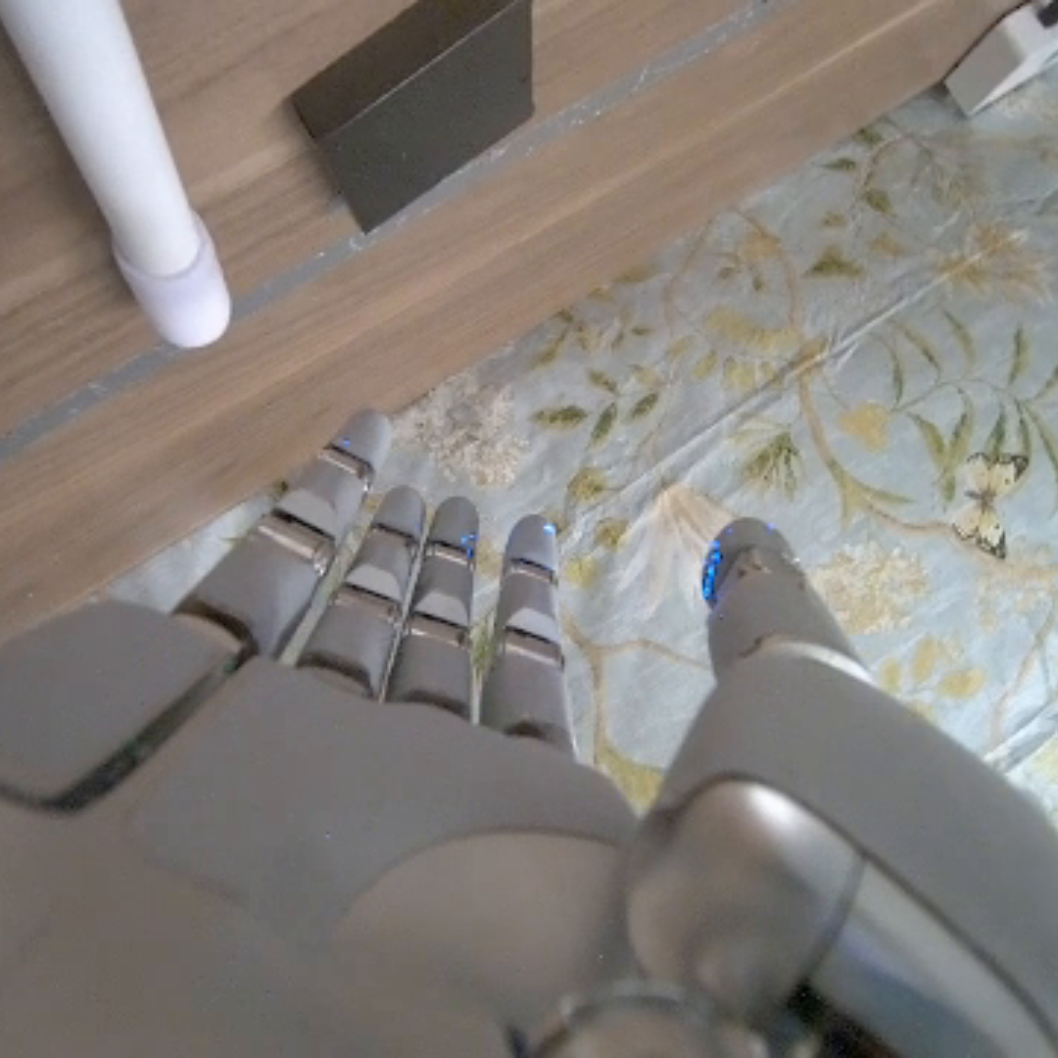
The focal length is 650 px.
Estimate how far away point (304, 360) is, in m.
0.418
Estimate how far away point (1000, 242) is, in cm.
59.8
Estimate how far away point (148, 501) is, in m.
0.466
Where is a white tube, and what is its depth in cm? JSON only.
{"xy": [72, 39], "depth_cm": 15.8}
